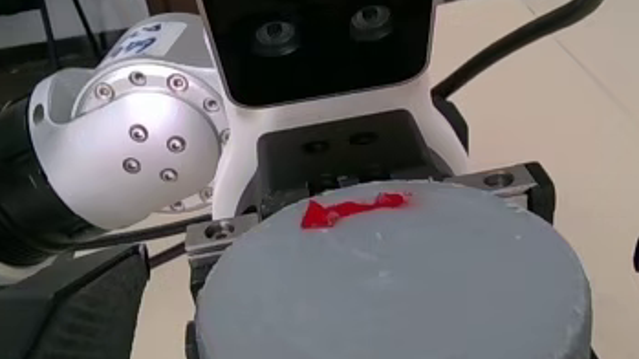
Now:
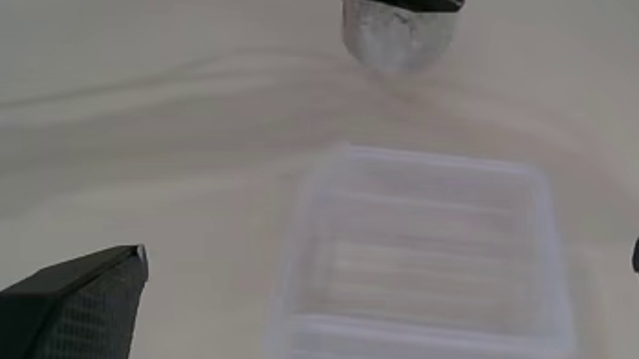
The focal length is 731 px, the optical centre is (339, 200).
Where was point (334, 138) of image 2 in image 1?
hidden
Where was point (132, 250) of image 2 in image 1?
on the gripper
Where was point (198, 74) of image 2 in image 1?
hidden
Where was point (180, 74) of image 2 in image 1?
hidden
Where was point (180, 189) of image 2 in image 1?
out of view
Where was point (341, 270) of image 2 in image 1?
out of view
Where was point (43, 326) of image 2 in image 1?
on the gripper
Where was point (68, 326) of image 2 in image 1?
on the gripper
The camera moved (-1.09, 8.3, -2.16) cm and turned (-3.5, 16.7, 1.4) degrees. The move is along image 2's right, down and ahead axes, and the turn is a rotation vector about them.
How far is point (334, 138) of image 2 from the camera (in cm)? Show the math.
Match in image 1: hidden, so can't triangulate
Estimated depth: about 38.8 cm
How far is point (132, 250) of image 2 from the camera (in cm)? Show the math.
Match in image 1: it moves with the camera, so can't triangulate
Estimated depth: about 9.9 cm
